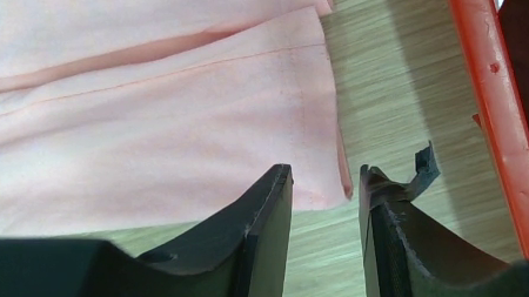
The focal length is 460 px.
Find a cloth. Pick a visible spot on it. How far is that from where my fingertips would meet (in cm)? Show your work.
Where the fingertips would meet: pixel (323, 177), depth: about 14.9 cm
Cloth: pixel (154, 142), depth: about 25.5 cm
Ahead = object depth - fingertip depth = 25.5 - 14.9 = 10.6 cm
Right of the fingertips: about -9.6 cm
Down from the fingertips: about -0.6 cm
Total distance = sqrt(ahead^2 + right^2 + down^2) = sqrt(10.6^2 + (-9.6)^2 + (-0.6)^2) = 14.3 cm
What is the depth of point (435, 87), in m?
0.237
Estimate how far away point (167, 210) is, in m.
0.262
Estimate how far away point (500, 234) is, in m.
0.252
